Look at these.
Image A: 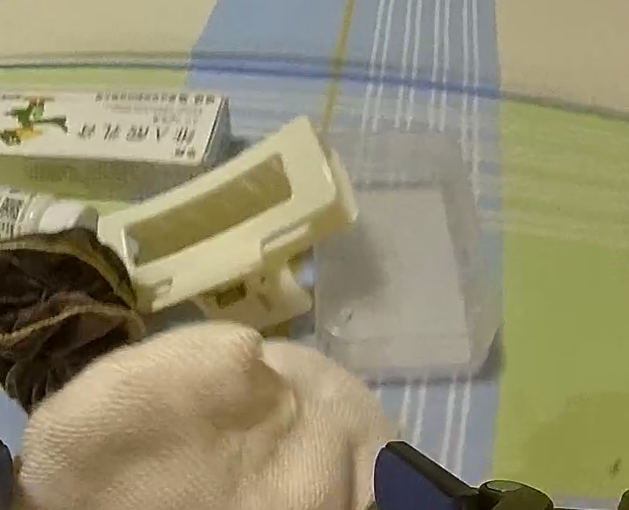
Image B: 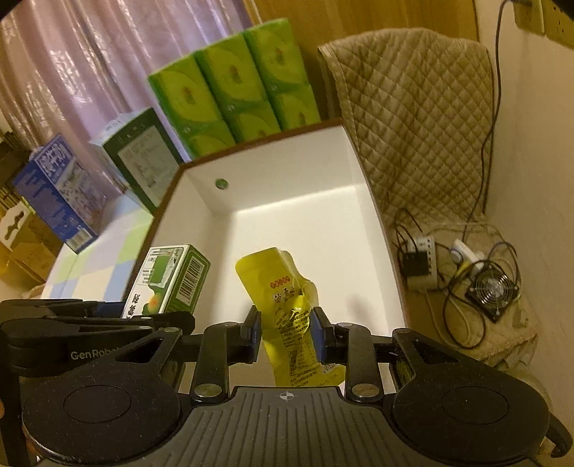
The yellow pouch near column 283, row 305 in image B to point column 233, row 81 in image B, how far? 385 mm
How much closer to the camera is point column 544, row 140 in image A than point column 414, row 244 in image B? 345 mm
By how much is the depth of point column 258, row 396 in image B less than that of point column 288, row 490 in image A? 82 mm
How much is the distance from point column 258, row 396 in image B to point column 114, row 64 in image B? 1625 mm
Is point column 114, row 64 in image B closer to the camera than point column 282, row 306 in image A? no
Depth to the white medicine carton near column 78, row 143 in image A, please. 244 mm
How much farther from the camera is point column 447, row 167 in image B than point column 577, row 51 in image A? 263 mm
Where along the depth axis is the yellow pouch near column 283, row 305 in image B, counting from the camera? 138 mm
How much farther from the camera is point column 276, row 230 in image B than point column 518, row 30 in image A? 76 mm
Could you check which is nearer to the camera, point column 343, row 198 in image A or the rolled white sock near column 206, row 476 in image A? the rolled white sock near column 206, row 476 in image A
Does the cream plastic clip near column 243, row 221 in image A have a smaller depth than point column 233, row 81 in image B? yes
